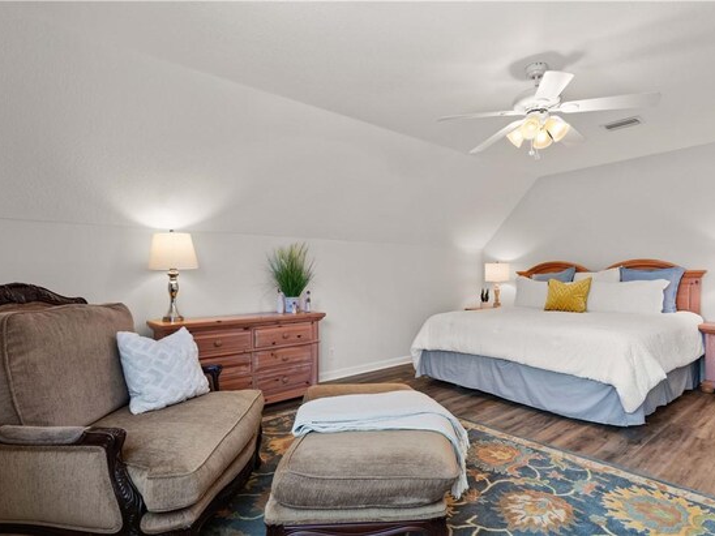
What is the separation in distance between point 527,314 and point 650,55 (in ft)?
7.95

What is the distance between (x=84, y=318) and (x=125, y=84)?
144 cm

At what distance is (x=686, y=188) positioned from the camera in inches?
166

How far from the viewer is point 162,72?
8.45 feet

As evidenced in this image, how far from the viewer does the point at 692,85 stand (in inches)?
107

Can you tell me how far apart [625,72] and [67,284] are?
4.06 metres

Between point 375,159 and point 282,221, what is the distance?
1.08m

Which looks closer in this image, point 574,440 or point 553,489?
point 553,489

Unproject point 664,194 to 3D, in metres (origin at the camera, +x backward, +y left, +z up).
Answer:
(-4.40, -3.45, 0.82)

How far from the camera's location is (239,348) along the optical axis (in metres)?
3.37

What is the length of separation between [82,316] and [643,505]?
298 centimetres

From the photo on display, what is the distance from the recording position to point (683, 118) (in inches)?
130

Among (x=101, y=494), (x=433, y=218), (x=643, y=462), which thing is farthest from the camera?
(x=433, y=218)

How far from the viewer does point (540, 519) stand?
1883mm

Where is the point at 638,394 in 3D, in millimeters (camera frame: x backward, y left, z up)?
(-2699, -1931, -869)

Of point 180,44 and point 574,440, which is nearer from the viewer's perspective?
point 180,44

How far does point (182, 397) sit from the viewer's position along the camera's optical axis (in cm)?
219

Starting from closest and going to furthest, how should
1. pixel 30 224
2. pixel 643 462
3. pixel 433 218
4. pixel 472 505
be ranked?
pixel 472 505 → pixel 643 462 → pixel 30 224 → pixel 433 218

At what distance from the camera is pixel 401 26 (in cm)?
210

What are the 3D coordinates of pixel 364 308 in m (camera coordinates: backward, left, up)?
(-4.85, -0.09, -0.48)

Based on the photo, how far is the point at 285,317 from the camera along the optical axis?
3.66m

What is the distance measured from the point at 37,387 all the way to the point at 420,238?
4.28 metres

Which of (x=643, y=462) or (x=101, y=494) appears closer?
(x=101, y=494)
